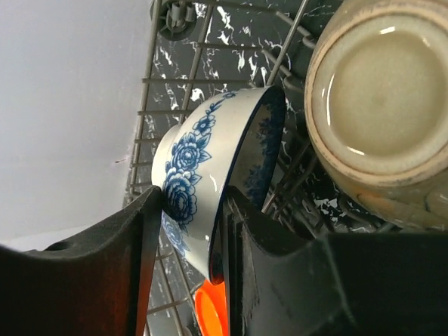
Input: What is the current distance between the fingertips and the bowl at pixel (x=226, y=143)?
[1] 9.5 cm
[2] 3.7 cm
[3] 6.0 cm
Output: 2
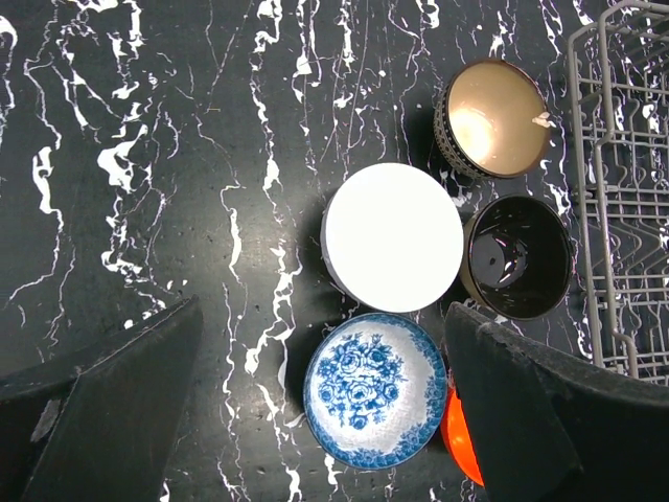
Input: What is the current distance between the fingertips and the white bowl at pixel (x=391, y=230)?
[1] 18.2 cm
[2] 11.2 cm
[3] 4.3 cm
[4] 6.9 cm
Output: 1
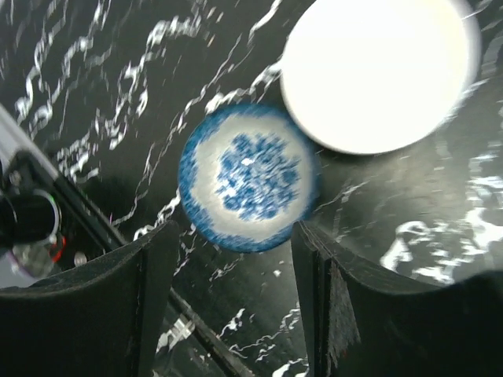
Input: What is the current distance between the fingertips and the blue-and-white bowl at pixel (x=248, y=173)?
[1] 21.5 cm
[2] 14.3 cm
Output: 2
